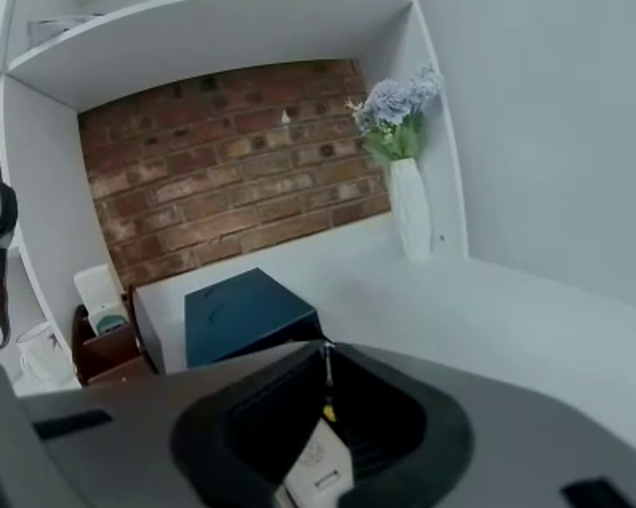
How much larger is the depth of pixel column 181, row 303 than that of pixel column 391, row 42?
[A] 140 millimetres
[B] 96 millimetres
A
Quick sanity check: pixel column 486, row 196 more than 240 millimetres out from the camera?
[A] No
[B] Yes
B
Tell me the distance between pixel column 486, row 196 and pixel column 309, row 183.
[A] 241 millimetres
[B] 418 millimetres
[C] 725 millimetres
[D] 139 millimetres
B
Kindly provide the distance between pixel column 391, row 42 and pixel column 324, row 151.
[A] 311 millimetres
[B] 539 millimetres
A
How far apart are pixel column 132, row 112 and pixel column 430, row 156 in real space, point to point?
[A] 1448 millimetres
[B] 691 millimetres
B
Find out if pixel column 430, row 156 is farther than 800 millimetres from the camera
[A] Yes
[B] No
B
How far back from the lens is pixel column 132, row 112?
[A] 447 millimetres
[B] 96 millimetres
[C] 268 millimetres
[D] 161 millimetres
A
